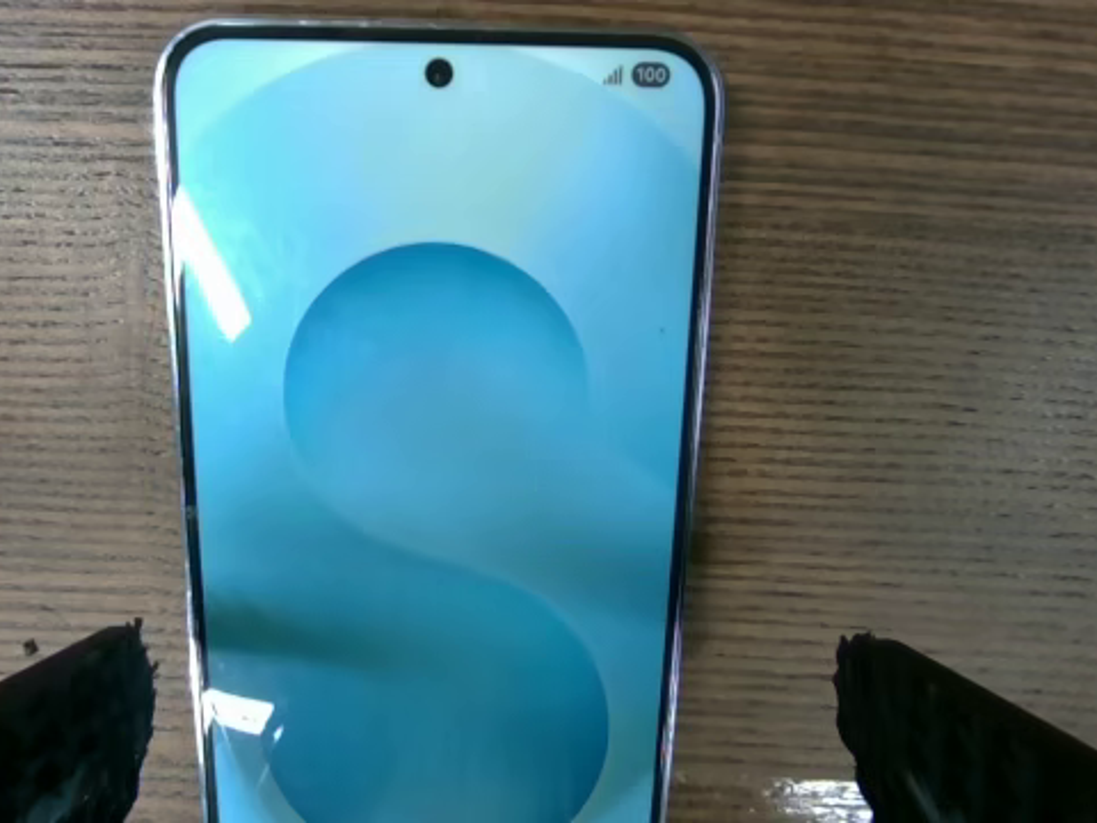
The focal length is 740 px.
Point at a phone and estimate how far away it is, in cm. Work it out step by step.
Position in the image: (435, 184)
Edges: (179, 421), (698, 421)
Apparent span = 698 − 179 = 519 px
Real span ≈ 7.2 cm
Distance = focal length × real span / apparent span = 740 × 7.2 / 519 = 10.3 cm
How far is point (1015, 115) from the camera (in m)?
0.103
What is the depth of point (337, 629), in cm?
10.7
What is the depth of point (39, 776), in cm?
7.4
